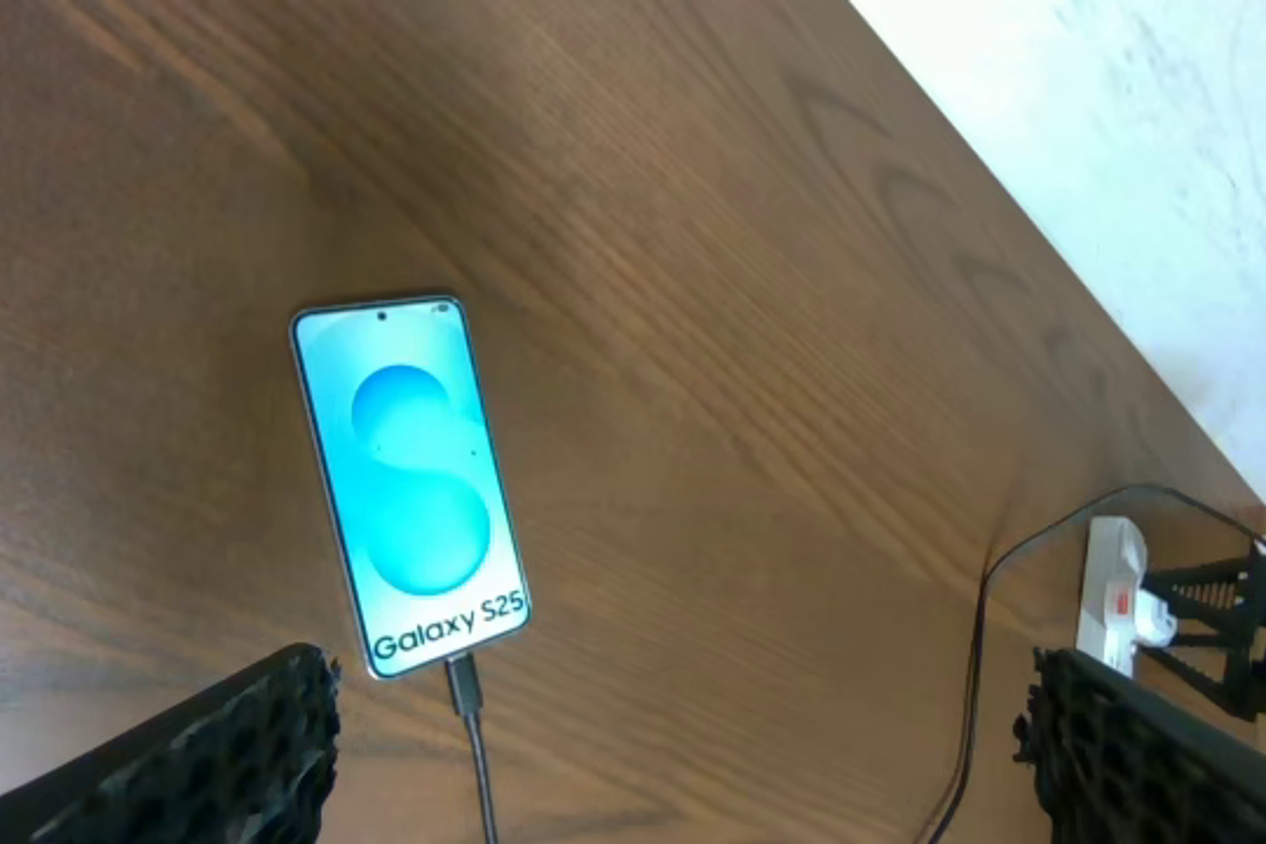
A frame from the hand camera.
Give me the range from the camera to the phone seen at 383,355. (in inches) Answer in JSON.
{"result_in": 12.0}
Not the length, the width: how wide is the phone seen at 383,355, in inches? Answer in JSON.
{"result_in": 2.6}
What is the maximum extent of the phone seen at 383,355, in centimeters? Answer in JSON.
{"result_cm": 14.5}
